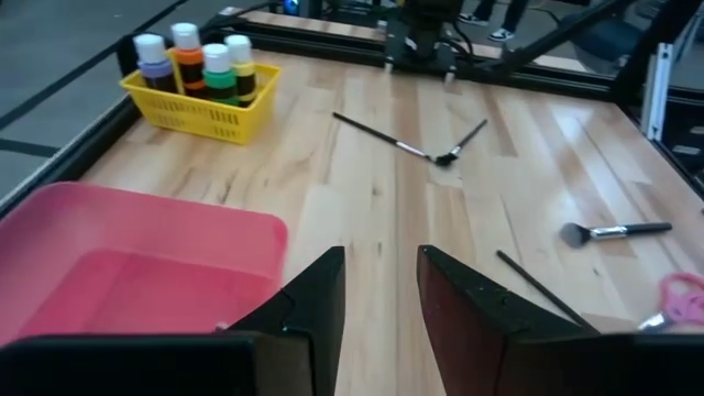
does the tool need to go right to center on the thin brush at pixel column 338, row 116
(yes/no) No.
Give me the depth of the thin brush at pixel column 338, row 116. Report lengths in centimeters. 49.3 centimetres.
